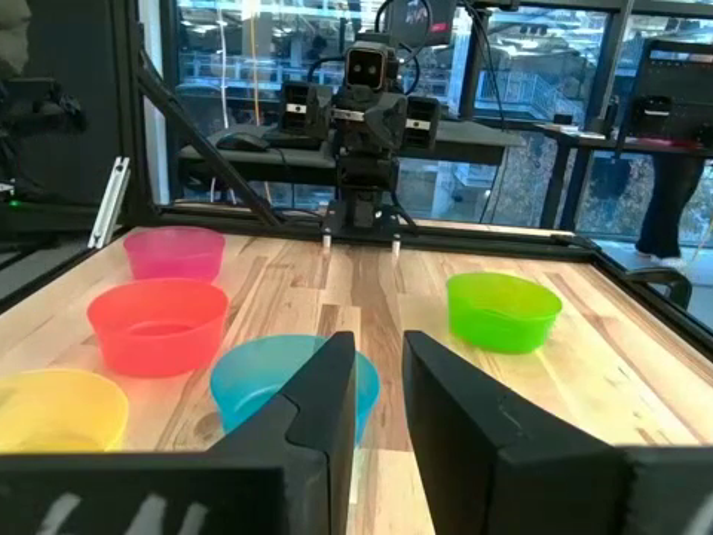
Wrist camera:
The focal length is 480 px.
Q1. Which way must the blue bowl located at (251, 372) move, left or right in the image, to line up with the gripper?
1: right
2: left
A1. 1

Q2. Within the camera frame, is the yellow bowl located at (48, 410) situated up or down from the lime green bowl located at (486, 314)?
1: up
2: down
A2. 2

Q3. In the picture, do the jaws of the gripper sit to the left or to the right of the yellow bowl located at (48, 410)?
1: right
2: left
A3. 1

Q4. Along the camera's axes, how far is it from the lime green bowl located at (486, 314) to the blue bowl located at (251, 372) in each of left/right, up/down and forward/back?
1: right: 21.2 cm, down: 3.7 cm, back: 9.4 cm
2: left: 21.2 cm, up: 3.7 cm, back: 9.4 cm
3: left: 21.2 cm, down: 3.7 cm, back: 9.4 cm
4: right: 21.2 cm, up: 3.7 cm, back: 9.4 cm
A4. 3

